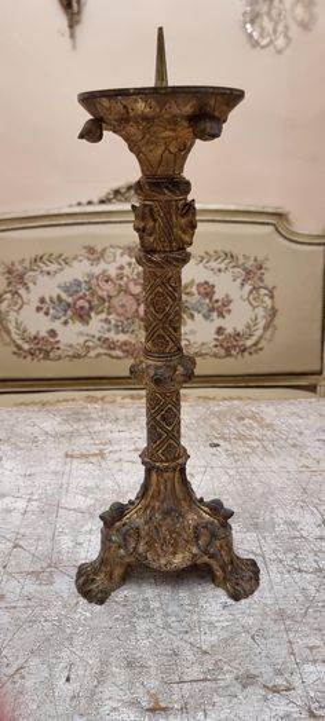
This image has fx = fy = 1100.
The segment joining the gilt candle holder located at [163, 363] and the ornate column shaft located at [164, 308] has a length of 43 mm.
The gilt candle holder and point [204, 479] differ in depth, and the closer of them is the gilt candle holder.
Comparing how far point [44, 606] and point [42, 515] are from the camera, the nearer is point [44, 606].
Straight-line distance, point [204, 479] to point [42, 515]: 168 mm.
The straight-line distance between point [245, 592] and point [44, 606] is 161 mm.
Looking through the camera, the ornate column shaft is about 858 mm away.
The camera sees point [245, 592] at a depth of 885 mm.
